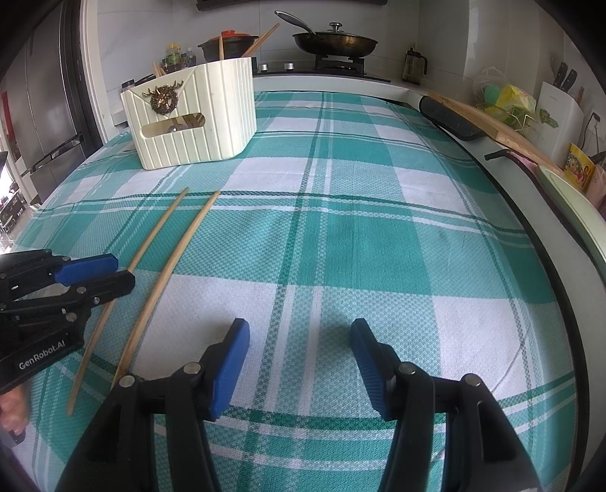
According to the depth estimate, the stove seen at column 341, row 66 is 61.2 centimeters from the camera.
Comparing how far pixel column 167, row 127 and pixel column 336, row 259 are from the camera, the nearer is pixel column 336, row 259.
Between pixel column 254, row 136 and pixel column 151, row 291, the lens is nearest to pixel column 151, row 291.
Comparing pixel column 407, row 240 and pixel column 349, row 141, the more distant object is pixel column 349, row 141.
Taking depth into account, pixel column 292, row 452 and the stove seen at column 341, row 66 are 97.3 centimeters apart.
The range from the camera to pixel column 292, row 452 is 8.2 centimeters.
